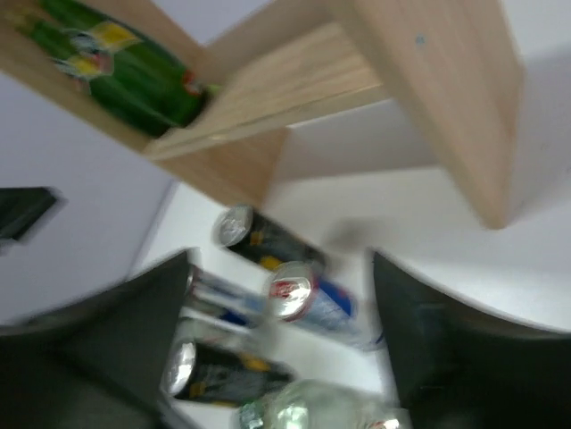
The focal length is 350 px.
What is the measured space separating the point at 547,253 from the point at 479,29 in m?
0.198

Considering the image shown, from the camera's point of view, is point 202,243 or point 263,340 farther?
point 202,243

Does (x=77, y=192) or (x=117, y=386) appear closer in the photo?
(x=117, y=386)

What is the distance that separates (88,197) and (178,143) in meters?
0.510

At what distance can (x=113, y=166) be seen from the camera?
0.830m

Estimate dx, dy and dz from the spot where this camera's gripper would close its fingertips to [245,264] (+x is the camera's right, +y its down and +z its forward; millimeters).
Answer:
(-71, 66, 420)

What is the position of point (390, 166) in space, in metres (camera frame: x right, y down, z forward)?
(0.128, -0.060, 0.460)

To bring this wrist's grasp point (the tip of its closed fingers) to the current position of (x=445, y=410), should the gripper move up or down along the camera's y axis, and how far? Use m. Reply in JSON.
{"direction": "down", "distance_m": 0.022}

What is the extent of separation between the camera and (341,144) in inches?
21.48

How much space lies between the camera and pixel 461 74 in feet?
0.845

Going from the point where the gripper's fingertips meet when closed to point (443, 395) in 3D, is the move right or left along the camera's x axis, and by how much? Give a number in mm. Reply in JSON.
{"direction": "right", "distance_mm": 35}

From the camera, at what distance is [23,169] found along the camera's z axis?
2.316 feet

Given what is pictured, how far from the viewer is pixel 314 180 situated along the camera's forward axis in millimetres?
548

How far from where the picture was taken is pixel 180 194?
0.866 metres

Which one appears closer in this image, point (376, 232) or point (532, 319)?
point (532, 319)

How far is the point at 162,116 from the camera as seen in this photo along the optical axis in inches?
15.69

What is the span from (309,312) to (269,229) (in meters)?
0.118

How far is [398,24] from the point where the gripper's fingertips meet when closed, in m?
0.145

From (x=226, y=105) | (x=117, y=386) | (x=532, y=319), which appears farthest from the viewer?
(x=226, y=105)

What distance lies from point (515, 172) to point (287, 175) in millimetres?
343

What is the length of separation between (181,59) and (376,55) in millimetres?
372

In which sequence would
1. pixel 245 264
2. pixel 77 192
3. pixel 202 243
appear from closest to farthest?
pixel 245 264 < pixel 202 243 < pixel 77 192

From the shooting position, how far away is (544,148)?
0.340m

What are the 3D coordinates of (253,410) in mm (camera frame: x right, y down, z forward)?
(-25, 126, 221)

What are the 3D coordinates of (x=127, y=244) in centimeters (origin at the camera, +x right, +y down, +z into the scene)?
(-40.3, 7.7, 84.9)

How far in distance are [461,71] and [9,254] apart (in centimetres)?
83.1

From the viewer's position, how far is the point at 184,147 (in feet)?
1.315
